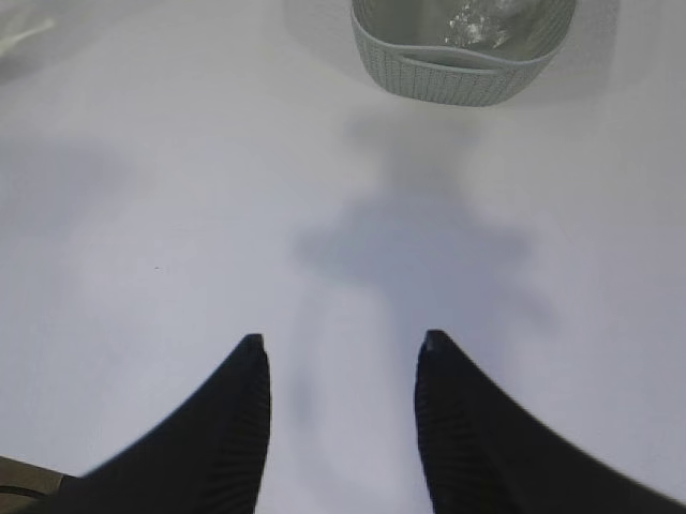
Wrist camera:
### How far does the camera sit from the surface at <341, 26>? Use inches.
18.0 in or so.

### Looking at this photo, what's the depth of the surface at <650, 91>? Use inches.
16.8 in, roughly.

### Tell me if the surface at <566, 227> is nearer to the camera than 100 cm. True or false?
True.

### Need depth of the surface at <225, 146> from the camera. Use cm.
I'd estimate 44.1 cm.

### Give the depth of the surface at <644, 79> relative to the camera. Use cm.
The depth is 43.0 cm.

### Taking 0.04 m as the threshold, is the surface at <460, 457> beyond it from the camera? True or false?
True.

